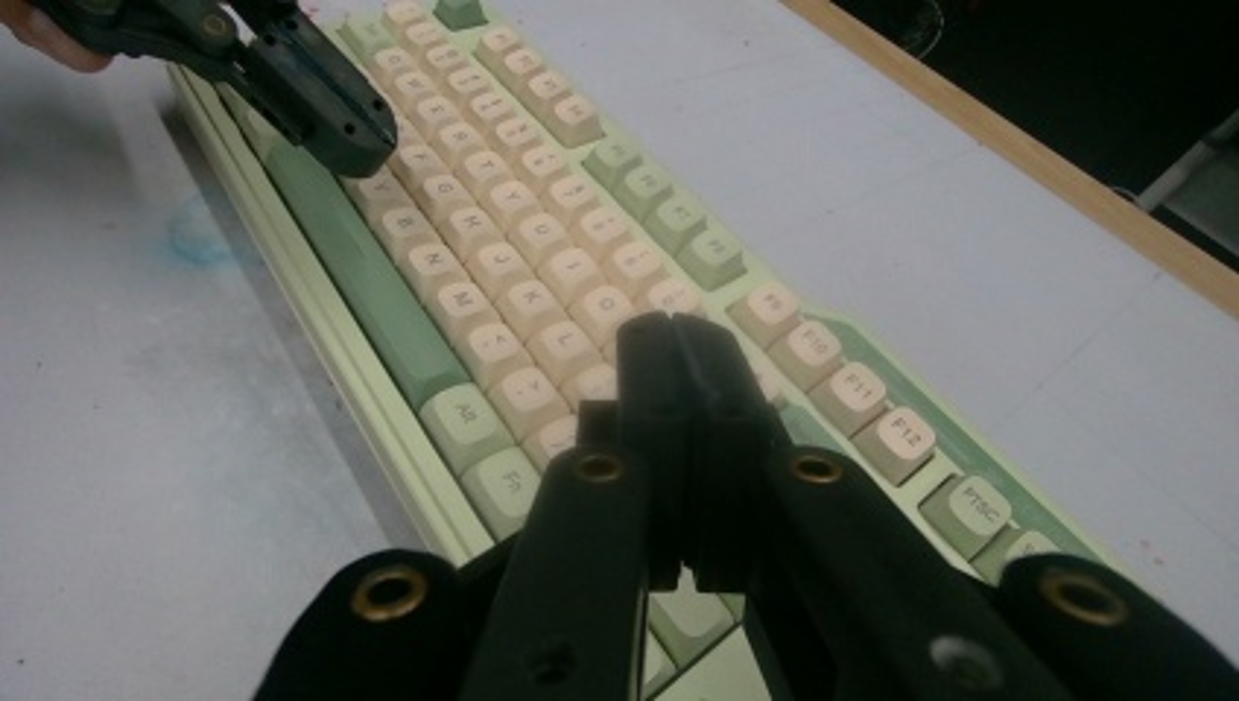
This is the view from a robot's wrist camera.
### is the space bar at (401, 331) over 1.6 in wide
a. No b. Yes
a

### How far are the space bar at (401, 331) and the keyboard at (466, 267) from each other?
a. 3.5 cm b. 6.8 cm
a

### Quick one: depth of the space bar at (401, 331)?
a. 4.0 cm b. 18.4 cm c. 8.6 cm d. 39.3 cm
b

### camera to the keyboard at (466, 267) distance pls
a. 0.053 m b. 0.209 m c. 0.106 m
b

